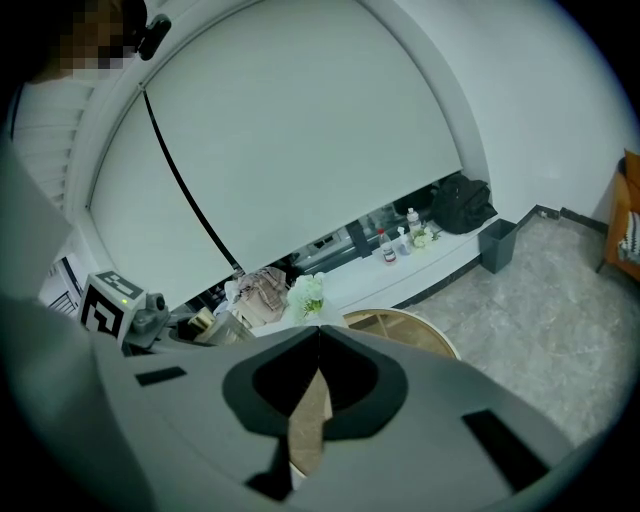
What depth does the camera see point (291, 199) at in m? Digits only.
0.823
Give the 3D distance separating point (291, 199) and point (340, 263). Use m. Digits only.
0.569
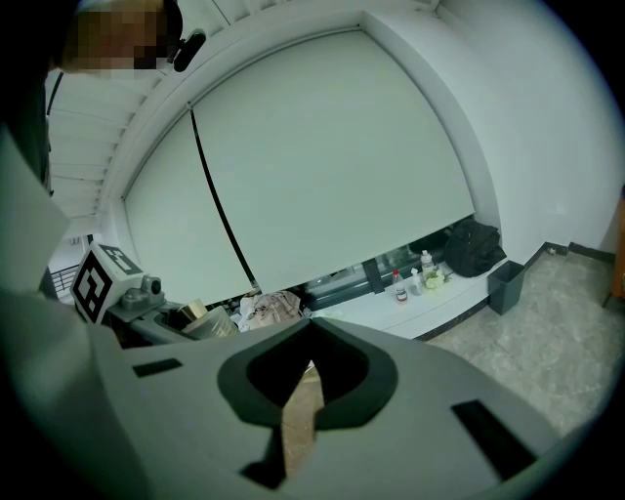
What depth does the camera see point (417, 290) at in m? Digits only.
0.746
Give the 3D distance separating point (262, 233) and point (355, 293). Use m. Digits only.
0.816
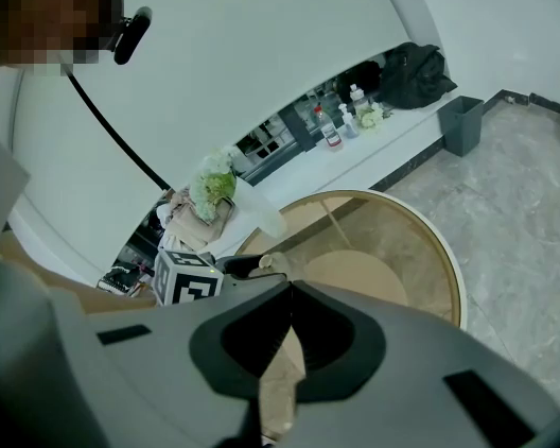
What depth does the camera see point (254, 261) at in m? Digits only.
0.339
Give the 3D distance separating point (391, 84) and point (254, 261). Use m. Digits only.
0.977
